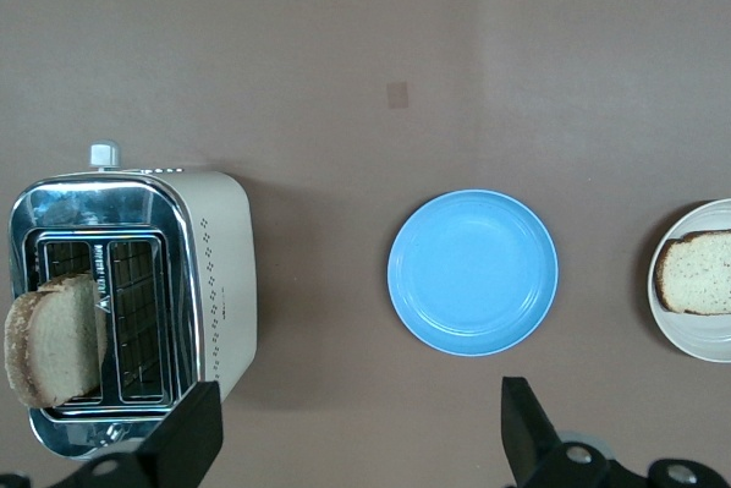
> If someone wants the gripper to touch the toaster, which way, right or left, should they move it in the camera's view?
left
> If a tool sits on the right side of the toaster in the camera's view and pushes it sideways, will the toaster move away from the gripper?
yes
